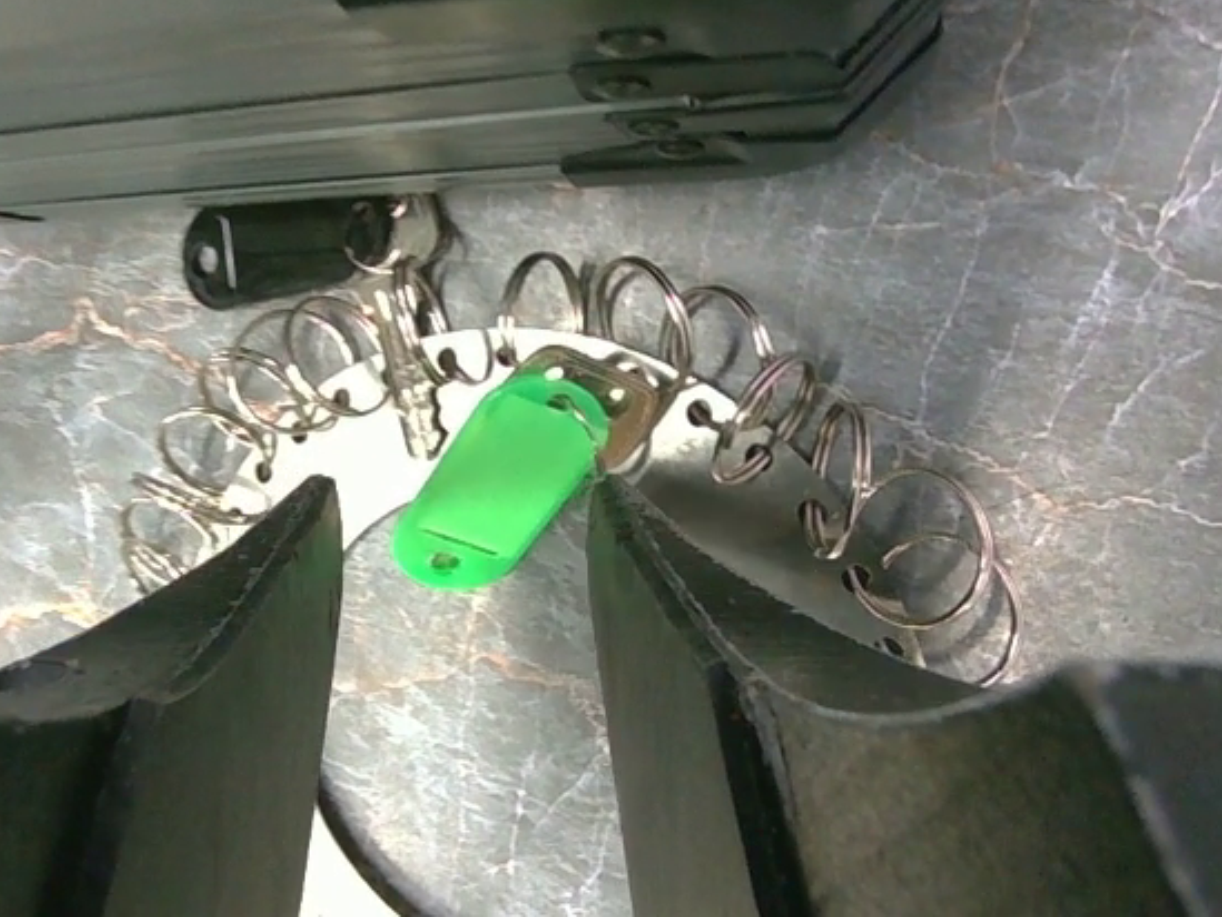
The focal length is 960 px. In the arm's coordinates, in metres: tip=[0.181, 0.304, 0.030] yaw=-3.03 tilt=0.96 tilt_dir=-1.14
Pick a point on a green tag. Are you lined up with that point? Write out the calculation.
Green tag: pixel (508, 477)
Spot straight below the gripper: (463, 494)
Offset right in the image ≈ 0.007 m
Offset up in the image ≈ 0.002 m
Image right, in the arm's axes = (cos(yaw), sin(yaw)) = (cos(-3.03), sin(-3.03)) = (-0.994, -0.111)
Image up, in the arm's axes = (-sin(yaw), cos(yaw)) = (0.111, -0.994)
Move = offset right * image right + offset up * image up = 0.007 * (-0.994, -0.111) + 0.002 * (0.111, -0.994) = (-0.007, -0.003) m
New position = tip + move = (0.181, 0.304) + (-0.007, -0.003) = (0.174, 0.301) m
Distance to move = sqrt((-0.007)^2 + (-0.003)^2) = 0.008 m
Lined up (within 0.02 m)? 0.008 < 0.02, so yes
